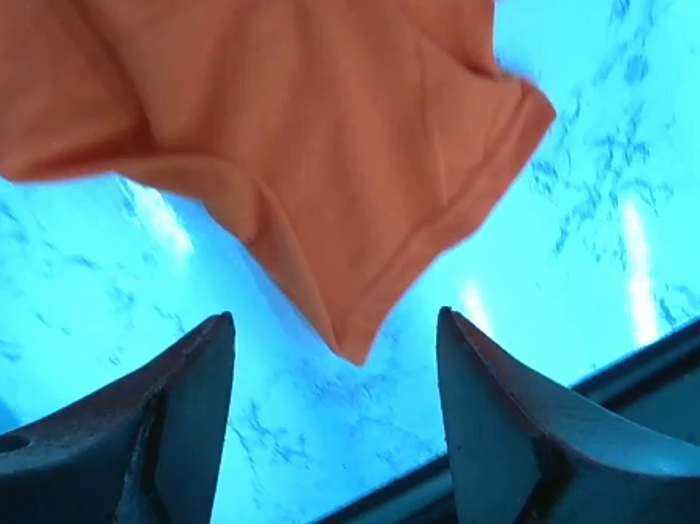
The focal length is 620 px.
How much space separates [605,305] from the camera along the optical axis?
34.0 centimetres

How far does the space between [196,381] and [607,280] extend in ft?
0.91

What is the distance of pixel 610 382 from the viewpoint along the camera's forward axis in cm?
37.3

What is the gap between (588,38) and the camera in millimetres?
263

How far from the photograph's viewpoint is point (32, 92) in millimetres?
201

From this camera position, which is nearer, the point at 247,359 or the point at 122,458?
the point at 122,458

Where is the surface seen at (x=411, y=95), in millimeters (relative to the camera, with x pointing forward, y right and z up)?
(239, 24, 65)

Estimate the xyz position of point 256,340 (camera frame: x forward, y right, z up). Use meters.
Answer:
(0.282, -0.042, -0.035)

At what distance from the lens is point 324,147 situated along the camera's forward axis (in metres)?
0.24

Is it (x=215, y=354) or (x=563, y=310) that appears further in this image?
(x=563, y=310)

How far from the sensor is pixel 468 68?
9.36 inches

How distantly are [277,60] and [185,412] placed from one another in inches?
6.14

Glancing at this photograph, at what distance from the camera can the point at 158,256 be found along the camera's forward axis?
249mm

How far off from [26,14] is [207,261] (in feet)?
0.36

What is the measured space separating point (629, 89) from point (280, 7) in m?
0.17

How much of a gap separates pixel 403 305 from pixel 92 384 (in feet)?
0.47

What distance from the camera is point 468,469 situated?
11.2cm

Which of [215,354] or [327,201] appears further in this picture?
[327,201]

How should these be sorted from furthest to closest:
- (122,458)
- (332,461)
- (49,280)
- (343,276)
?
(332,461), (343,276), (49,280), (122,458)

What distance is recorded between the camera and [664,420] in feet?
1.30

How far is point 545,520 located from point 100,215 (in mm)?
207

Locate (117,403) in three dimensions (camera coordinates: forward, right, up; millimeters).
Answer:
(89, -33, -20)

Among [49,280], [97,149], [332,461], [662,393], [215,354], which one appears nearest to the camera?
[215,354]
